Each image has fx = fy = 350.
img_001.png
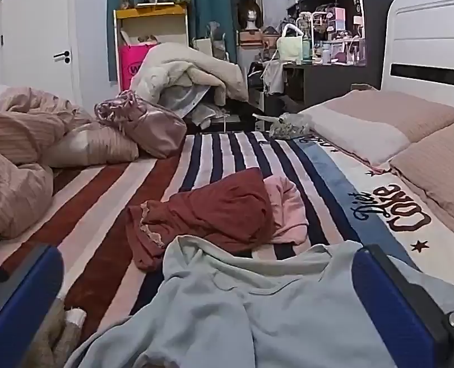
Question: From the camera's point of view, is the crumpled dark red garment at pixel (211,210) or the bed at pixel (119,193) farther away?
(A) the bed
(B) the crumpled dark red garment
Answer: A

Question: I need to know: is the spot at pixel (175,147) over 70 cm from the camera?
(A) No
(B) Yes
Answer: B

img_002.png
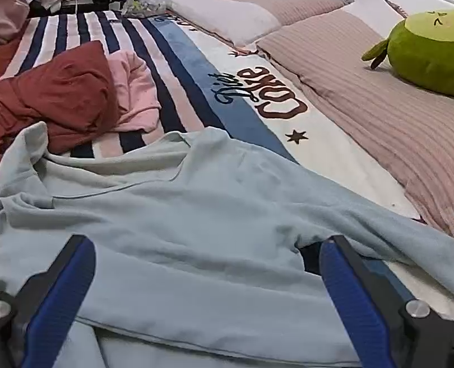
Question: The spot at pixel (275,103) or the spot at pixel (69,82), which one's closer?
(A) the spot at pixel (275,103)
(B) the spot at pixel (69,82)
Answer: B

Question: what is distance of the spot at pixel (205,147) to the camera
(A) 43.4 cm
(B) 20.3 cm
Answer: A

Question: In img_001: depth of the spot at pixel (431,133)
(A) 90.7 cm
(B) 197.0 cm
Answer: A

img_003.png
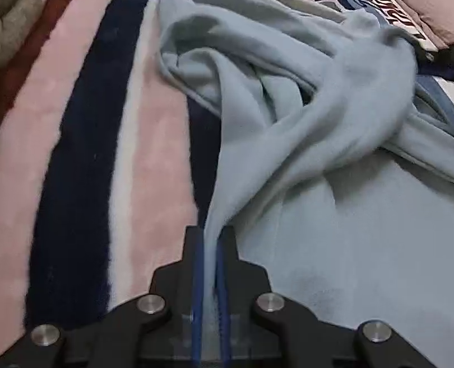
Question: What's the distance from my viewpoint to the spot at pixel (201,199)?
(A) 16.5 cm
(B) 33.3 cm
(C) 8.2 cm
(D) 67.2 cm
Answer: A

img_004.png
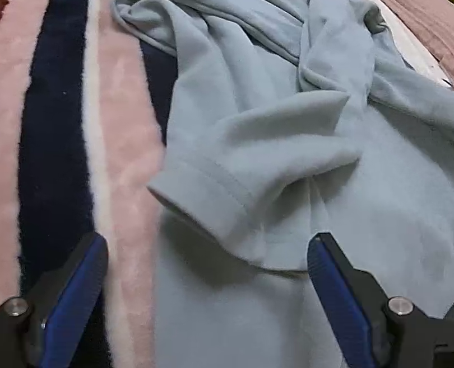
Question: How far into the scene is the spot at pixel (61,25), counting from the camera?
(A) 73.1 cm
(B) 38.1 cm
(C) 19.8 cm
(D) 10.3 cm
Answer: C

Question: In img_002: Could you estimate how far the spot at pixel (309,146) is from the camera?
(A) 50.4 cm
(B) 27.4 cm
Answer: A

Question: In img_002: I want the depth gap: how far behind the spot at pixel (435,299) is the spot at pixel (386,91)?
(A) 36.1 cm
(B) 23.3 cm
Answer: B

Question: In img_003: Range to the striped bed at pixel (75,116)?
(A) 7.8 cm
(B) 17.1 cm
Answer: B

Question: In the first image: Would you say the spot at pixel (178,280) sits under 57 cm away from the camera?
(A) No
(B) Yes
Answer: B

